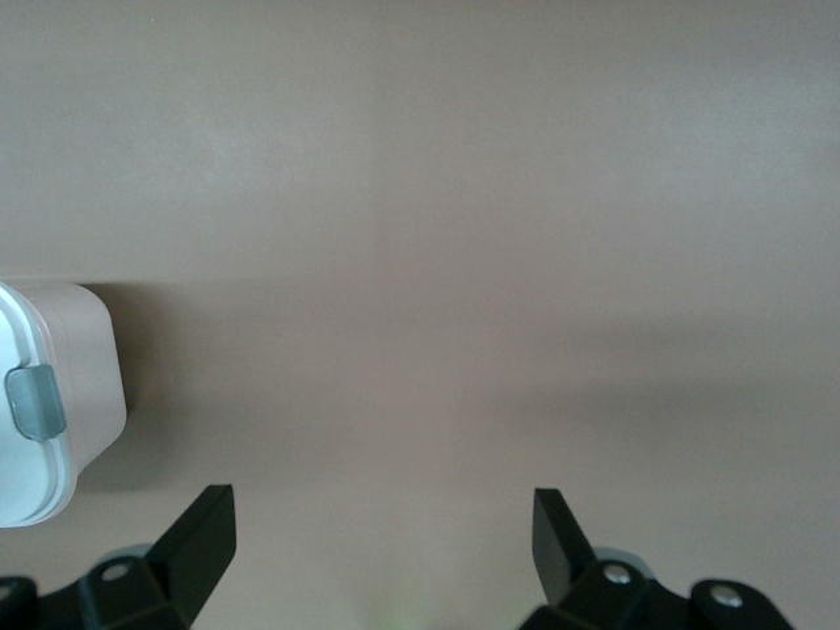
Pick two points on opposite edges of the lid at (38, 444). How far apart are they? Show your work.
Physical size ≈ 18.2 cm
Opposite edges: (38, 326), (38, 521)
Size in pixels = 521 − 326 = 195 px
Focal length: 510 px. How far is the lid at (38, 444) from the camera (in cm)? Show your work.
Distance = focal length × physical size ÷ size in pixels = 510 × 18.2 ÷ 195 = 47.6 cm
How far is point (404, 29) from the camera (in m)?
0.52
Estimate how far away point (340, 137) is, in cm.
53.9
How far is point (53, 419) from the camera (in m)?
0.44
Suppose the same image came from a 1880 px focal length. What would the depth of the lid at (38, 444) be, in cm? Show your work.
Distance = focal length × physical size ÷ size in pixels = 1880 × 18.2 ÷ 195 = 175.5 cm
